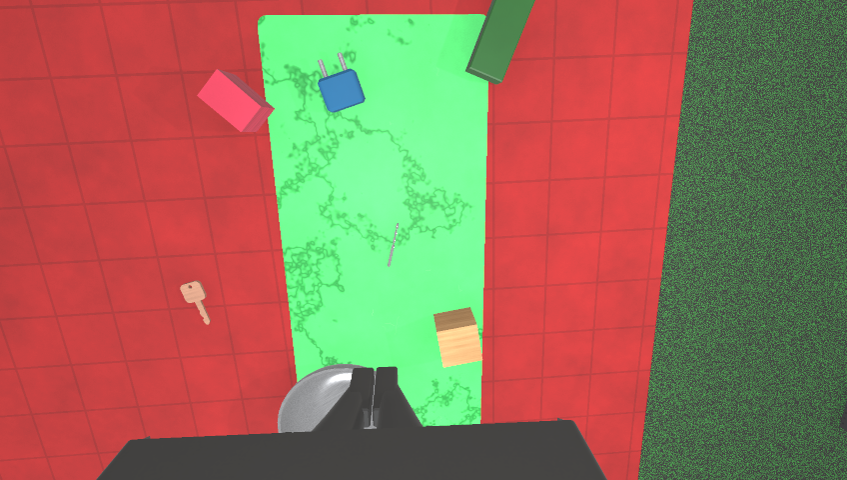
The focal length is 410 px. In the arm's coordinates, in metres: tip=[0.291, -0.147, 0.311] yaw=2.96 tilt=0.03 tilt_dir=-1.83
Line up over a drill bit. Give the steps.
Drill bit: at (393, 246)
Going straight down, the gripper lands at: (391, 216)
Gap right in the picture ≈ 0.001 m
Gap up in the picture ≈ -0.031 m
Picture right, in the arm's axes = (cos(yaw), sin(yaw)) = (cos(2.96), sin(2.96)) = (-0.984, 0.181)
Picture up, in the arm's axes = (-sin(yaw), cos(yaw)) = (-0.181, -0.984)
Move = gap right · picture right + gap up · picture up = 0.001 · (-0.984, 0.181) + (-0.031) · (-0.181, -0.984) = (0.005, 0.031) m
Target = tip + move = (0.291, -0.147) + (0.005, 0.031) = (0.296, -0.116) m
Distance to move = √(0.005² + 0.031²) = 0.031 m
Lined up to begin with (within 0.02 m)? 0.031 ≥ 0.02, so no
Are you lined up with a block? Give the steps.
Block: at (236, 101)
Going straight down, the gripper lands at: (391, 216)
Gap right in the picture ≈ -0.129 m
Gap up in the picture ≈ 0.112 m
Picture right, in the arm's axes = (cos(yaw), sin(yaw)) = (cos(2.96), sin(2.96)) = (-0.984, 0.181)
Picture up, in the arm's axes = (-sin(yaw), cos(yaw)) = (-0.181, -0.984)
Move = gap right · picture right + gap up · picture up = -0.129 · (-0.984, 0.181) + 0.112 · (-0.181, -0.984) = (0.107, -0.134) m
Target = tip + move = (0.291, -0.147) + (0.107, -0.134) = (0.398, -0.281) m
Distance to move = √(0.107² + (-0.134)²) = 0.171 m
Lined up (within 0.02 m)? 0.171 ≥ 0.02, so no
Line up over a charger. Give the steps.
Charger: at (341, 87)
Going straight down, the gripper lands at: (391, 216)
Gap right in the picture ≈ -0.041 m
Gap up in the picture ≈ 0.126 m
Picture right, in the arm's axes = (cos(yaw), sin(yaw)) = (cos(2.96), sin(2.96)) = (-0.984, 0.181)
Picture up, in the arm's axes = (-sin(yaw), cos(yaw)) = (-0.181, -0.984)
Move = gap right · picture right + gap up · picture up = -0.041 · (-0.984, 0.181) + 0.126 · (-0.181, -0.984) = (0.018, -0.131) m
Target = tip + move = (0.291, -0.147) + (0.018, -0.131) = (0.309, -0.278) m
Distance to move = √(0.018² + (-0.131)²) = 0.132 m
Lined up to begin with (within 0.02 m)? 0.132 ≥ 0.02, so no
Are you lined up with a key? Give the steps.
Key: at (196, 297)
Going straight down, the gripper lands at: (391, 216)
Gap right in the picture ≈ -0.209 m
Gap up in the picture ≈ -0.083 m
Picture right, in the arm's axes = (cos(yaw), sin(yaw)) = (cos(2.96), sin(2.96)) = (-0.984, 0.181)
Picture up, in the arm's axes = (-sin(yaw), cos(yaw)) = (-0.181, -0.984)
Move = gap right · picture right + gap up · picture up = -0.209 · (-0.984, 0.181) + (-0.083) · (-0.181, -0.984) = (0.221, 0.044) m
Target = tip + move = (0.291, -0.147) + (0.221, 0.044) = (0.512, -0.103) m
Distance to move = √(0.221² + 0.044²) = 0.225 m
Lined up (within 0.02 m)? 0.225 ≥ 0.02, so no
